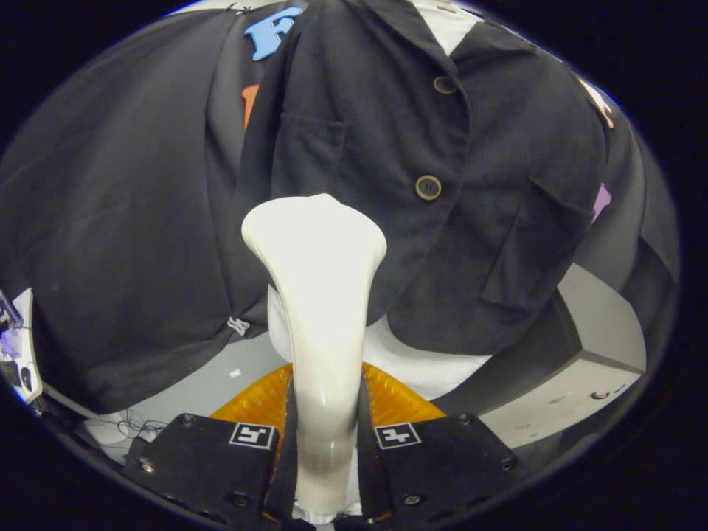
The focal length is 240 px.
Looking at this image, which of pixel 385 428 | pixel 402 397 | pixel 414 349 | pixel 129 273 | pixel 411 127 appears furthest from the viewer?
pixel 129 273

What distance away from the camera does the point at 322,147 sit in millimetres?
180

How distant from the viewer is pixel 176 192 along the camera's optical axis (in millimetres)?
552

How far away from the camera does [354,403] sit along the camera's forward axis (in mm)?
95

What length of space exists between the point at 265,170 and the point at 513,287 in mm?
290

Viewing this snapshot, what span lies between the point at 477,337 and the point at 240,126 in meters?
0.88

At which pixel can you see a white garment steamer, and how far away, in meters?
[318, 295], 0.118 meters

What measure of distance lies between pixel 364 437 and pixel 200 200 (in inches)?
33.30

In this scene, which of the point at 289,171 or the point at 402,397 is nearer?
the point at 402,397

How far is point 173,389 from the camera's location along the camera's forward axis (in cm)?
71.3

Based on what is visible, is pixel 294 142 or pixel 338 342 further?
pixel 294 142

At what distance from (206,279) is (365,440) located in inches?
37.60

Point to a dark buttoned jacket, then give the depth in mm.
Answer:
(413,147), 158 mm

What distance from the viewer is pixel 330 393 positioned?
3.74 inches

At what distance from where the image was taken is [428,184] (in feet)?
0.56

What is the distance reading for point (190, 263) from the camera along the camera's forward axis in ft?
2.37

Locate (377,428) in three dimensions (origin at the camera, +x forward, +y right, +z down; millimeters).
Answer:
(64, 10, 66)

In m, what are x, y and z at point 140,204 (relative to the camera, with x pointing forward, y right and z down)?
(0.454, -0.614, -0.211)

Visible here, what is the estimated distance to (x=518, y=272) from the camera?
0.19 m
